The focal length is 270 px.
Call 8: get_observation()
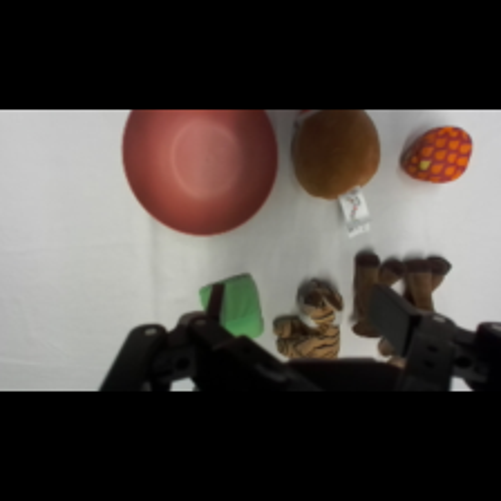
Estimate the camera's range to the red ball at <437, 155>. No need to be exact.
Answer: The distance from the camera to the red ball at <437, 155> is 12 inches.
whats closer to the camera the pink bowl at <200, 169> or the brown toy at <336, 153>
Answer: From the camera's viewpoint, the closer of the pink bowl at <200, 169> and the brown toy at <336, 153> is the brown toy.
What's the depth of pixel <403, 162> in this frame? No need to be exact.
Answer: The camera is separated from pixel <403, 162> by 13 inches.
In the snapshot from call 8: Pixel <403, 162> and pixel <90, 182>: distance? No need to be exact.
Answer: As the crow flies, pixel <403, 162> to pixel <90, 182> is 16 inches.
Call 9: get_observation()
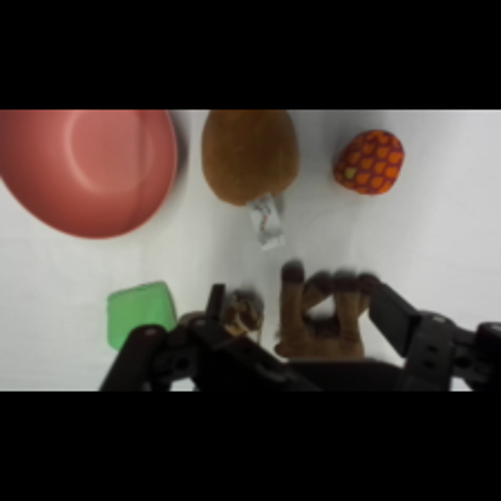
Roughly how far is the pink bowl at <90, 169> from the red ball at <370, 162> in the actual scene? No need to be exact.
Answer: The 3D distance between the pink bowl at <90, 169> and the red ball at <370, 162> comes to 12 inches.
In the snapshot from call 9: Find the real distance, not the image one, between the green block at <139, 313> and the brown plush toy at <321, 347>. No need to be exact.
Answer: The distance separating the green block at <139, 313> and the brown plush toy at <321, 347> is roughly 9 inches.
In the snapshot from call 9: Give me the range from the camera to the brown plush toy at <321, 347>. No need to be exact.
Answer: The brown plush toy at <321, 347> lies at roughly 13 inches from the camera.
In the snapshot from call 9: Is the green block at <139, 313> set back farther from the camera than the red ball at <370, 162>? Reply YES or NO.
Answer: YES.
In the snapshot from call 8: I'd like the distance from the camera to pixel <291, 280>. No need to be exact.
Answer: From the lens, pixel <291, 280> is about 16 inches away.
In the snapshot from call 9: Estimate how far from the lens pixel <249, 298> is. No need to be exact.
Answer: Pixel <249, 298> appears at a camera distance of 15 inches.
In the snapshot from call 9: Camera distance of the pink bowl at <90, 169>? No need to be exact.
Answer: From where the picture was taken, the pink bowl at <90, 169> is about 12 inches away.
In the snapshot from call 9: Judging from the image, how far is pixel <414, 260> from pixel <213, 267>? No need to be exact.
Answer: Taking depth into account, pixel <414, 260> and pixel <213, 267> are 10 inches apart.
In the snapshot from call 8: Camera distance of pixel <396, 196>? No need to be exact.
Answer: In camera coordinates, pixel <396, 196> has a depth of 14 inches.
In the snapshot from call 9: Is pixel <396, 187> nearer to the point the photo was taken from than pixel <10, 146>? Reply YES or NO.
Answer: NO.
